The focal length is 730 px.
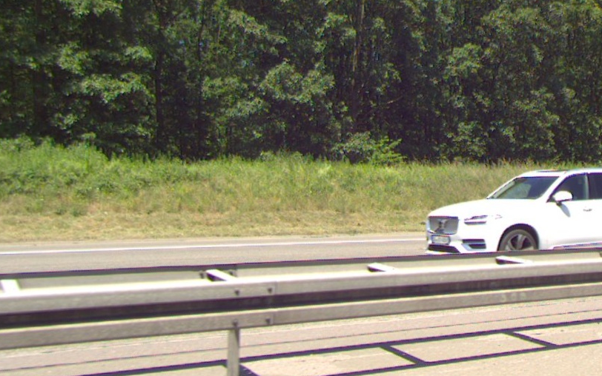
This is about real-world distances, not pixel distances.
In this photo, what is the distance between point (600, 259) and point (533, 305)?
193cm

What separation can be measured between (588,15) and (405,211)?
28889 mm

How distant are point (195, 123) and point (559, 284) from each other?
4311 centimetres

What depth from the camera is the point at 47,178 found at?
25.4 meters

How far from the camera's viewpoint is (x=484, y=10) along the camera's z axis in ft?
148

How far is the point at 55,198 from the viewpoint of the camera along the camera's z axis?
80.3ft

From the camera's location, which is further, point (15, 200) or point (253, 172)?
point (253, 172)

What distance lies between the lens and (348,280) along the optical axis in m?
5.06

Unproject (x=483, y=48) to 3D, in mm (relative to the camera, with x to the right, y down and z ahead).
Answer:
(11569, -8479, 44911)

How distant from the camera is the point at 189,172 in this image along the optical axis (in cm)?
2802

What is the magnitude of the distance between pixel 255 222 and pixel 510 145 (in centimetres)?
2819

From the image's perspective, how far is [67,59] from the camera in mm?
33286

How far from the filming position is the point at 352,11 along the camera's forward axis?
41.4 meters

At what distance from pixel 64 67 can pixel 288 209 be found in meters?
15.8

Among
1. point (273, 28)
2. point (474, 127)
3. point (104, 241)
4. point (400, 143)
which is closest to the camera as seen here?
point (104, 241)

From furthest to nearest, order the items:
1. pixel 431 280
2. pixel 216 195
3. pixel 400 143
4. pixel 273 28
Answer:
pixel 400 143
pixel 273 28
pixel 216 195
pixel 431 280

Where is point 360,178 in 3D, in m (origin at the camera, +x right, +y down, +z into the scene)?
(2.52, -0.38, 30.20)

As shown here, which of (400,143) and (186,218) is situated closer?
(186,218)

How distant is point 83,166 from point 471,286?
899 inches

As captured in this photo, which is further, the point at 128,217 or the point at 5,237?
the point at 128,217

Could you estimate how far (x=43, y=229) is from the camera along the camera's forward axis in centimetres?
2242

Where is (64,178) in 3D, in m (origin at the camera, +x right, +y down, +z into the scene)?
(-7.85, -0.32, 25.76)

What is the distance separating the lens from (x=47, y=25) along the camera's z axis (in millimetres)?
39257
